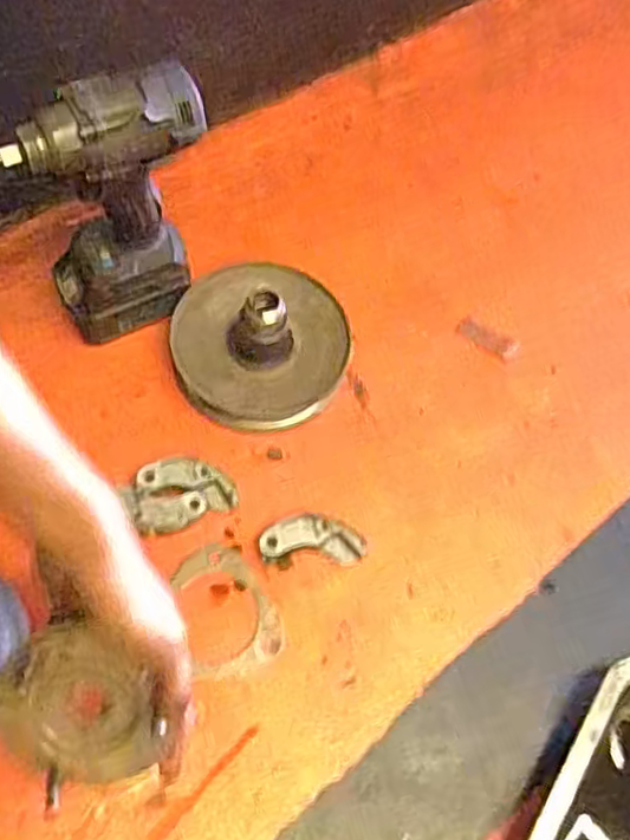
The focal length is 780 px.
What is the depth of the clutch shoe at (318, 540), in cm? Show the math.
Edge pixels: (258, 539), (365, 541)
Physical size across the view ≈ 8.6 cm
Size in pixels = sqrt((365 - 258)^2 + (541 - 539)^2) = 107 px
Distance = focal length * physical size / size in pixels = 780 * 8.6 / 107 = 62.7 cm
